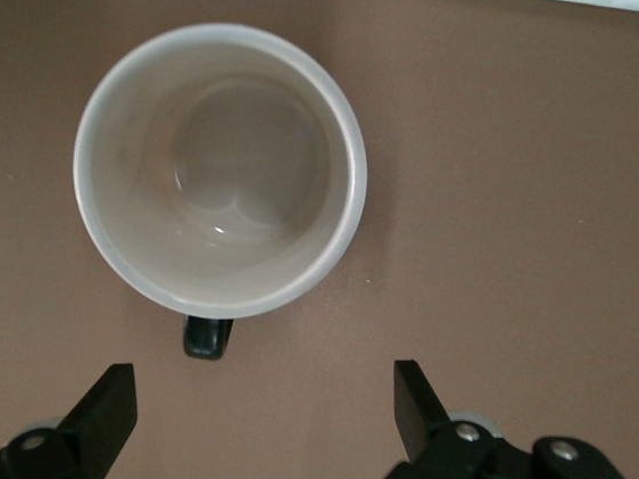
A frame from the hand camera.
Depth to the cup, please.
Along the camera's viewing axis, the cup is 223 mm out.
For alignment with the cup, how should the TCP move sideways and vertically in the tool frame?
For the TCP to aim directly at the cup, the required in-plane correction is 27 mm to the left and 76 mm up.
